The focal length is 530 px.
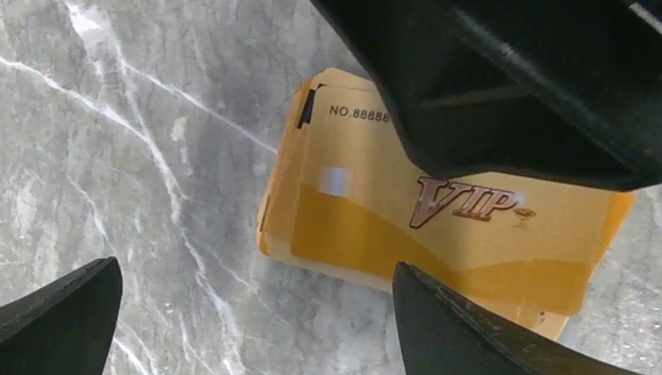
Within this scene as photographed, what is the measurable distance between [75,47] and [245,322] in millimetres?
123

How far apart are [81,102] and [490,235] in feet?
0.506

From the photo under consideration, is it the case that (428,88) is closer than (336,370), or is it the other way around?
(428,88)

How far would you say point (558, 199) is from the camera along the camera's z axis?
0.502ft

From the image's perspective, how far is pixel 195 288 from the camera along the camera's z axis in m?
0.192

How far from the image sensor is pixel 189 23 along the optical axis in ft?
0.613

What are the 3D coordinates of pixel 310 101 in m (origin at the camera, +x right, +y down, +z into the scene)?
(-0.007, -0.027, 0.165)

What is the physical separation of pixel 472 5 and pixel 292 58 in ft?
0.380

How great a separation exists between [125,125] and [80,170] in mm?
27

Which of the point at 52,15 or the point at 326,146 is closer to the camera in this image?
the point at 326,146

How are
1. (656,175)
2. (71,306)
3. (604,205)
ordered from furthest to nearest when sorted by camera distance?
(604,205) > (71,306) > (656,175)

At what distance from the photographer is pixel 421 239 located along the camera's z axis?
160mm

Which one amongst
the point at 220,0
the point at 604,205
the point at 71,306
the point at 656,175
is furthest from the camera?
the point at 220,0

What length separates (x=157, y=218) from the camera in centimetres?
19.3

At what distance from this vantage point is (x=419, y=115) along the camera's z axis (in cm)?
13.0

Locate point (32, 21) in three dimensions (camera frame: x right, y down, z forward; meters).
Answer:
(-0.117, -0.065, 0.198)

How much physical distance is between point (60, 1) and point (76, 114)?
0.142ft

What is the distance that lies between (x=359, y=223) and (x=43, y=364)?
9.6 centimetres

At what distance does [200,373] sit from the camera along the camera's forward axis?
19.4 centimetres

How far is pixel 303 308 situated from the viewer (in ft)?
0.608

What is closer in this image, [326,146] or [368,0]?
[368,0]

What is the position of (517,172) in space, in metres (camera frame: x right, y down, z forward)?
(0.040, -0.003, 0.119)

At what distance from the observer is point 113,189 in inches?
7.70
